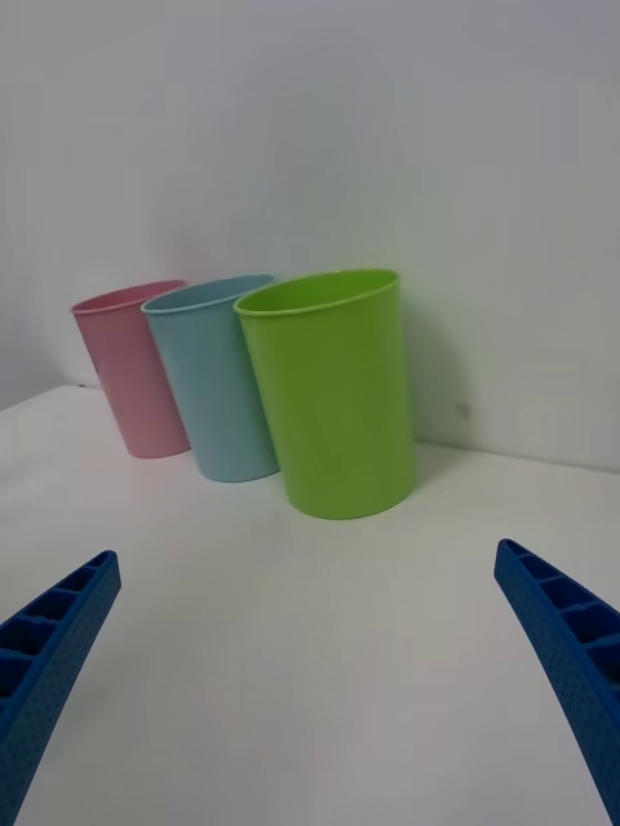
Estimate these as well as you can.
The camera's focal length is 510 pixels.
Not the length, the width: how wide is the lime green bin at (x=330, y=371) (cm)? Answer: I'd say 14.5 centimeters.
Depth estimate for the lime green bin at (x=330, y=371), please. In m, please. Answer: That's 0.456 meters.
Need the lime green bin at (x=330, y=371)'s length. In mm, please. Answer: Around 270 millimeters, longest side.
